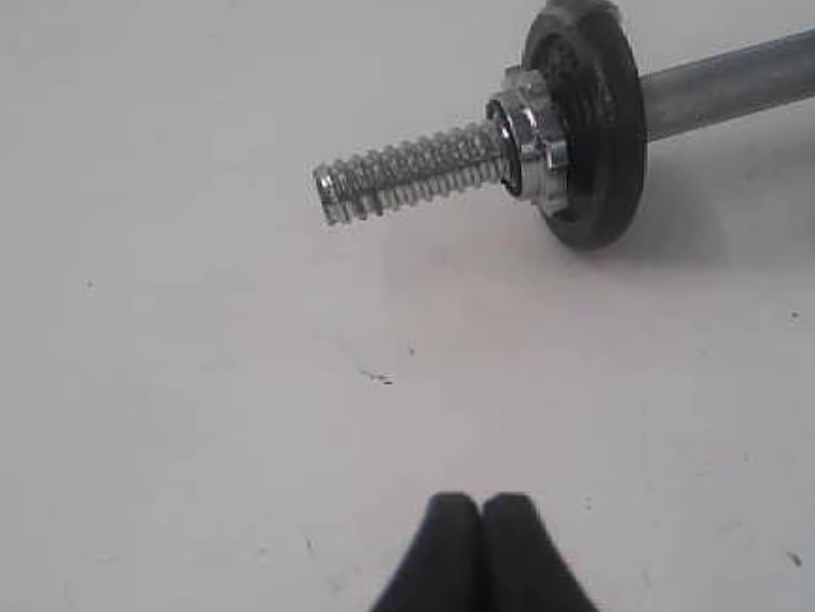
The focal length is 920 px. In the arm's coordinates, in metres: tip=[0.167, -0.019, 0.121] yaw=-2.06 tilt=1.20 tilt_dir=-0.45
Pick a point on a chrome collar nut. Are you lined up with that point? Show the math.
Chrome collar nut: at (531, 138)
Spot straight below the gripper: below the image
Gap right in the image ≈ 0.014 m
Gap up in the image ≈ 0.216 m
Image right, in the arm's axes = (cos(yaw), sin(yaw)) = (cos(-2.06), sin(-2.06)) = (-0.470, -0.883)
Image up, in the arm's axes = (-sin(yaw), cos(yaw)) = (0.883, -0.470)
Move = gap right × image right + gap up × image up = 0.014 × (-0.470, -0.883) + 0.216 × (0.883, -0.470) = (0.184, -0.114) m
Target = tip + move = (0.167, -0.019) + (0.184, -0.114) = (0.351, -0.133) m
Distance to move = √(0.184² + (-0.114)²) = 0.216 m
Lined up (within 0.02 m)? 0.216 ≥ 0.02, so no
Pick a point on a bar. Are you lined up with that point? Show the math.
Bar: at (753, 74)
Spot straight below the gripper: below the image
Gap right in the image ≈ 0.098 m
Gap up in the image ≈ 0.252 m
Image right, in the arm's axes = (cos(yaw), sin(yaw)) = (cos(-2.06), sin(-2.06)) = (-0.470, -0.883)
Image up, in the arm's axes = (-sin(yaw), cos(yaw)) = (0.883, -0.470)
Move = gap right × image right + gap up × image up = 0.098 × (-0.470, -0.883) + 0.252 × (0.883, -0.470) = (0.176, -0.205) m
Target = tip + move = (0.167, -0.019) + (0.176, -0.205) = (0.343, -0.224) m
Distance to move = √(0.176² + (-0.205)²) = 0.270 m
Lined up (within 0.02 m)? 0.270 ≥ 0.02, so no
